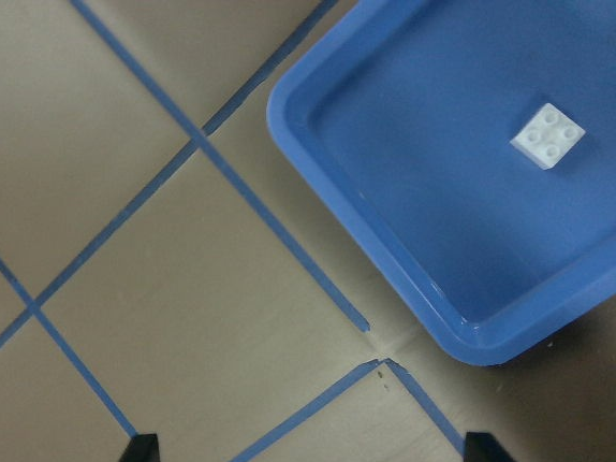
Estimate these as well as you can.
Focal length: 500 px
For the tool tip to get to the block located at x=550, y=134, move it 18.6 cm right, 12.6 cm up and 21.1 cm forward.
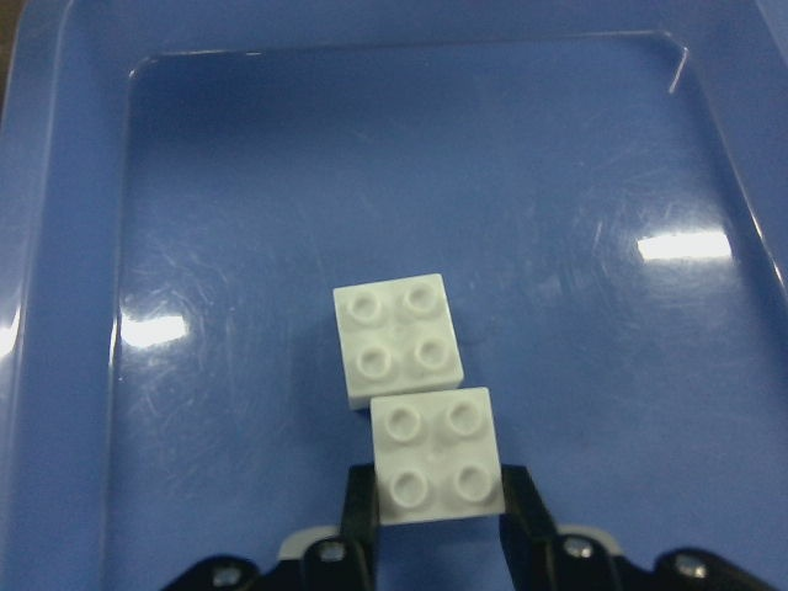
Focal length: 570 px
For the tool tip to get to the block located at x=436, y=448, move it 0.2 cm left, 2.2 cm up and 1.4 cm back.
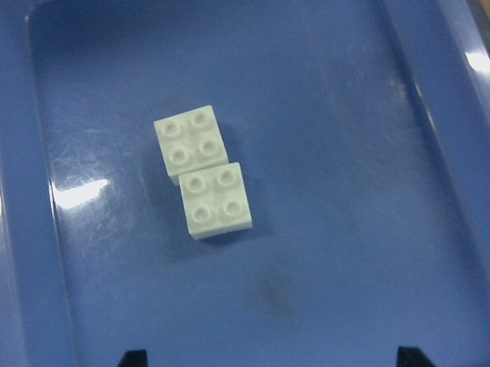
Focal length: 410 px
For the tool tip to get to the block located at x=190, y=140, move it 3.8 cm left, 9.0 cm up and 5.7 cm forward.
